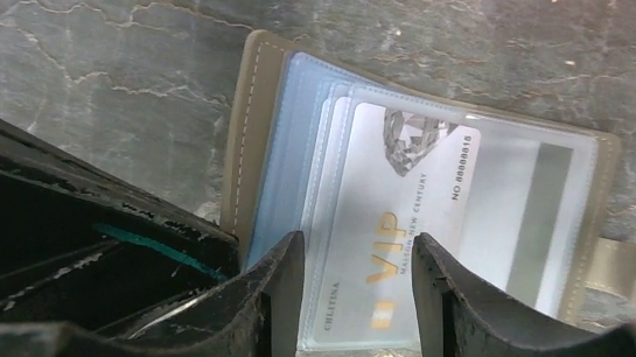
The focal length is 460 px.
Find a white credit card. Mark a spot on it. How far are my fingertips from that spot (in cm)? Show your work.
Where the fingertips would meet: pixel (356, 244), depth ≈ 14.9 cm
White credit card: pixel (407, 172), depth ≈ 15.9 cm
Ahead = object depth - fingertip depth = 15.9 - 14.9 = 1.0 cm
Right of the fingertips ≈ 1.8 cm
Down from the fingertips ≈ -2.4 cm
Straight-line distance = sqrt(ahead^2 + right^2 + down^2) = sqrt(1.0^2 + 1.8^2 + (-2.4)^2) = 3.2 cm
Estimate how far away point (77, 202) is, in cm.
9.2
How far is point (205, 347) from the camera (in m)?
0.061
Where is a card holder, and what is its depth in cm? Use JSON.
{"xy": [322, 130], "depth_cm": 14.4}
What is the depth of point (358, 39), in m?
0.183
